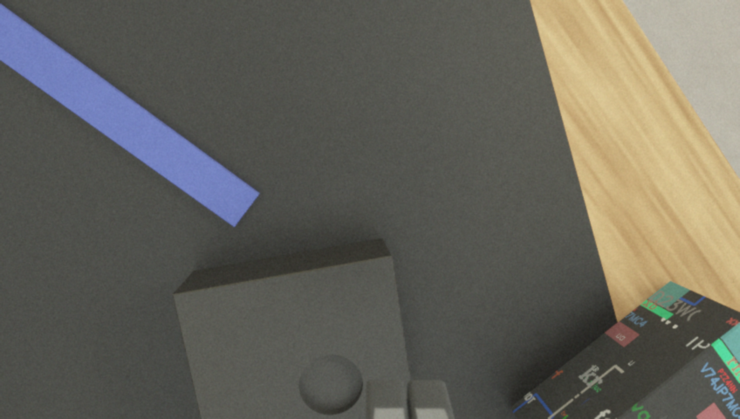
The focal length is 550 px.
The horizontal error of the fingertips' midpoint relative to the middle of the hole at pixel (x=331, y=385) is 4.3 cm.
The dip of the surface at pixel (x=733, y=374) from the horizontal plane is 0 degrees.
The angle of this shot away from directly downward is 10 degrees.
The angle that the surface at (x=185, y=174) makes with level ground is 0 degrees.
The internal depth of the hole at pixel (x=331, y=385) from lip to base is 0.5 cm.
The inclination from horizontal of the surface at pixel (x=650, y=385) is 89 degrees.
